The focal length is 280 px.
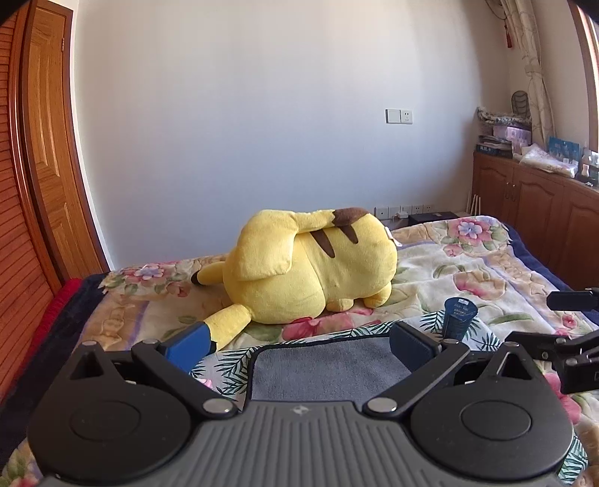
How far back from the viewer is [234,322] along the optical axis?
20.73 inches

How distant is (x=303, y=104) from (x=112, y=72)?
3.853 feet

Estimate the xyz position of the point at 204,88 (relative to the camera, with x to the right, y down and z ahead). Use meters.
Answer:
(-0.518, -0.912, 1.224)

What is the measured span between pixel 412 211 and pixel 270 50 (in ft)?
4.284

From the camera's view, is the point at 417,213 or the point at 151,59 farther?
the point at 417,213

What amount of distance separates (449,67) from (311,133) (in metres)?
1.043

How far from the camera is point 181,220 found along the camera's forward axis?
1549 mm

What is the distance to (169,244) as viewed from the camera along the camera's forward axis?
1.603m

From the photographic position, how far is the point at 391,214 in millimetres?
1687

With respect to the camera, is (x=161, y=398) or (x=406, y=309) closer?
(x=161, y=398)

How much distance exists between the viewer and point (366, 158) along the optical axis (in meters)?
1.516

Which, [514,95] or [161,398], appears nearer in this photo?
[161,398]

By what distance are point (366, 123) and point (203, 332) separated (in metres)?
1.578

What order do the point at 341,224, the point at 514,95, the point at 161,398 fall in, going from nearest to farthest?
the point at 161,398, the point at 341,224, the point at 514,95

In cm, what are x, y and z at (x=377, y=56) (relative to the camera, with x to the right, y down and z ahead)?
(43.1, -115.3, 123.8)

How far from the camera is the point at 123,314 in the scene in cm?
58.6

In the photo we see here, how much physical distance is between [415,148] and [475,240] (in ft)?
3.005

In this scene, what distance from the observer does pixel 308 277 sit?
0.572m

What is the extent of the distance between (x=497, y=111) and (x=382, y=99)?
37.05 inches

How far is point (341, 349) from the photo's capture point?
47.8 cm

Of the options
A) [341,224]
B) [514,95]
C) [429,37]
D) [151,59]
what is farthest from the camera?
[514,95]

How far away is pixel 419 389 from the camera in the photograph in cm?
6.6

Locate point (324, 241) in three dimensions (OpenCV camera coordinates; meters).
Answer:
(0.048, -0.037, 0.592)
